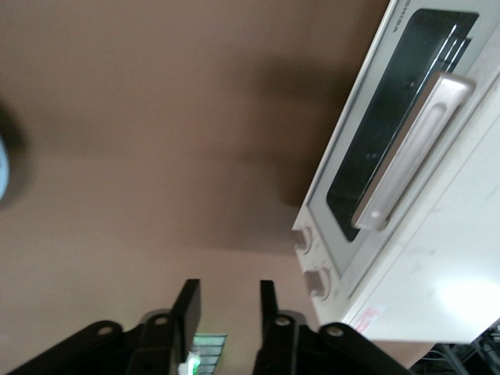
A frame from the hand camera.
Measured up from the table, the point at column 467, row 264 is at 8.1 inches.
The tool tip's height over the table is 10.5 inches.
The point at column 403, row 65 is 3.5 inches above the table.
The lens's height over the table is 14.4 inches.
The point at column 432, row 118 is 7.4 inches above the table.
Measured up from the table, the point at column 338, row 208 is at 4.2 inches.
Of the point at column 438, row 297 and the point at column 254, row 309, the point at column 254, row 309 is lower.
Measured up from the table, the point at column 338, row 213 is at 4.5 inches.
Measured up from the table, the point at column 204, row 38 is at 0.0 inches.
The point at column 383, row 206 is 7.4 inches above the table.
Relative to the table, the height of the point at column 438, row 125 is 7.4 inches.
